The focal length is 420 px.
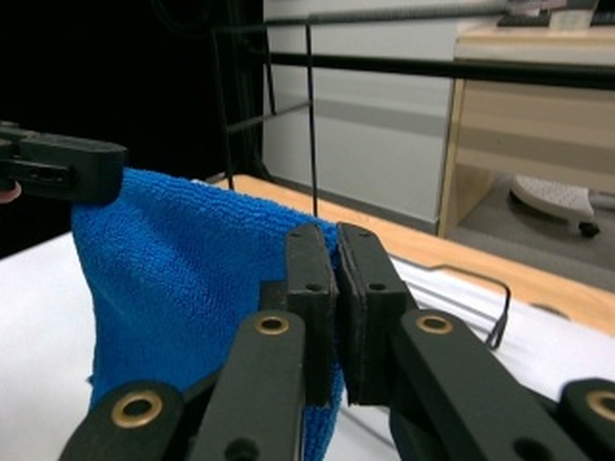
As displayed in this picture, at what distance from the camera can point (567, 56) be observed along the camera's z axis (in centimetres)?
114.7

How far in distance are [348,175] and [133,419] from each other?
178.7cm

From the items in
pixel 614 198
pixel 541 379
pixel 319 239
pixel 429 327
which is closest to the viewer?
pixel 429 327

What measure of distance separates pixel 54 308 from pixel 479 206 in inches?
72.15

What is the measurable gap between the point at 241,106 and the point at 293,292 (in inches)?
63.32

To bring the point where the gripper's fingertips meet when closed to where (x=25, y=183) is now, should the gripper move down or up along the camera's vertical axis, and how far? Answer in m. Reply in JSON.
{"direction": "up", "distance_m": 0.026}

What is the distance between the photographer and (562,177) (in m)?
1.340

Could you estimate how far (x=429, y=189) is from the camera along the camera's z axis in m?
1.597

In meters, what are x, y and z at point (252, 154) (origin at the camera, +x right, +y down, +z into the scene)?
(-0.224, -0.309, 1.692)

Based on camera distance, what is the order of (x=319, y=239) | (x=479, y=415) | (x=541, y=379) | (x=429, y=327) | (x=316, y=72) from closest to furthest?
(x=479, y=415), (x=429, y=327), (x=319, y=239), (x=541, y=379), (x=316, y=72)

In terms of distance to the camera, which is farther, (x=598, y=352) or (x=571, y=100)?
(x=571, y=100)

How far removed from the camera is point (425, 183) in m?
1.594

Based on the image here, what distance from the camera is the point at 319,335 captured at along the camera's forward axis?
77 mm

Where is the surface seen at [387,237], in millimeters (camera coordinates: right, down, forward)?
(108, 9, 574)

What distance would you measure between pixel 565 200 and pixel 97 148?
6.225ft

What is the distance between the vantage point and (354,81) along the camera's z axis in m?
1.610

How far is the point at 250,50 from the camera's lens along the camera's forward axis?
1487 mm

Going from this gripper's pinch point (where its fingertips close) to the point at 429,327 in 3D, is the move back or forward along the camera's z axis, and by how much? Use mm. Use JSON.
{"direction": "back", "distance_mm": 41}

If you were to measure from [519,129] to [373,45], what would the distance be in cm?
56.7

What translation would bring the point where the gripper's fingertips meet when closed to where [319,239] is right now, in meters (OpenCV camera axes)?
(-0.001, -0.004, -0.010)

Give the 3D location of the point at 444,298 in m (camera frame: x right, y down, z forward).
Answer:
(0.139, 0.069, 0.429)

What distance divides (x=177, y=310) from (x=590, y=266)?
5.576ft

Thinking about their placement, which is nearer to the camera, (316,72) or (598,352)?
(598,352)

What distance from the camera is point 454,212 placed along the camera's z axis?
171.1 cm

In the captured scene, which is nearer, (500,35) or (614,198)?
(500,35)

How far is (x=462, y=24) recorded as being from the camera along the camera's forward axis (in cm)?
131.5

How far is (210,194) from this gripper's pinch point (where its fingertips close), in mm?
64
